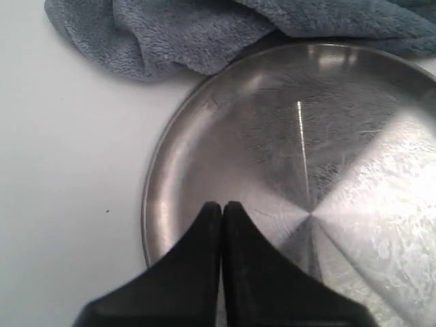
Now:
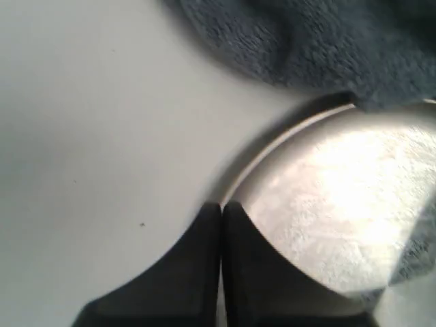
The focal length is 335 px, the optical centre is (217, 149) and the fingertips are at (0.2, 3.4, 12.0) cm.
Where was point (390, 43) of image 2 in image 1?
[190, 20]
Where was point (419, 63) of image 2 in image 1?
[214, 23]
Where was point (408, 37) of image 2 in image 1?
[207, 10]
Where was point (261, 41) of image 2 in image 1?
[127, 53]
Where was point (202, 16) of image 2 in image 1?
[92, 54]
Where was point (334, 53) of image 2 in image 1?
[150, 41]
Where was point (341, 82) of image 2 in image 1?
[162, 57]
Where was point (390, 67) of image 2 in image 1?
[188, 34]
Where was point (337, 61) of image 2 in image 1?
[153, 45]
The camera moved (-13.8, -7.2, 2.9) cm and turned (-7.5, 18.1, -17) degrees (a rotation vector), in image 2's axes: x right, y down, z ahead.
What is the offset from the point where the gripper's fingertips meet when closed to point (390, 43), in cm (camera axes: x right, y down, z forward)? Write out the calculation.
Match in image 1: (190, 20)
Lens distortion: small
Without the rotation = (190, 20) rotated by (7.5, -18.1, 17) degrees = (126, -63)
Shift in x = 126 − 390 = -264 px
Pixels from centre = 126 − 217 = -91 px
Depth = (focal length × move right − pixels from centre × move ahead) ÷ shift = (335 × (-13.8) − (-91) × 2.9) ÷ (-264) = (-4623 − (-263.9)) ÷ (-264) = -4359.1 ÷ (-264) = 16.5 cm
Right of the camera ≈ 8.4 cm
Down from the camera ≈ -5.1 cm
Offset = (right, down, depth) − fingertips = (8.4, -5.1, 16.5) − (0.2, 3.4, 12.0) = (8.2, -8.5, 4.5) cm
Is that point where the fingertips would close? no
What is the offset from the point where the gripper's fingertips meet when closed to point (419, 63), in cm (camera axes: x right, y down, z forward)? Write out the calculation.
Match in image 1: (214, 23)
Lens distortion: small
Without the rotation = (214, 23) rotated by (7.5, -18.1, 17) degrees = (151, -47)
Shift in x = 151 − 419 = -268 px
Pixels from centre = 151 − 217 = -66 px
Depth = (focal length × move right − pixels from centre × move ahead) ÷ shift = (335 × (-13.8) − (-66) × 2.9) ÷ (-268) = (-4623 − (-191.4)) ÷ (-268) = -4431.6 ÷ (-268) = 16.5 cm
Right of the camera ≈ 9.8 cm
Down from the camera ≈ -4.2 cm
Offset = (right, down, depth) − fingertips = (9.8, -4.2, 16.5) − (0.2, 3.4, 12.0) = (9.6, -7.6, 4.5) cm
Is that point where the fingertips would close? no
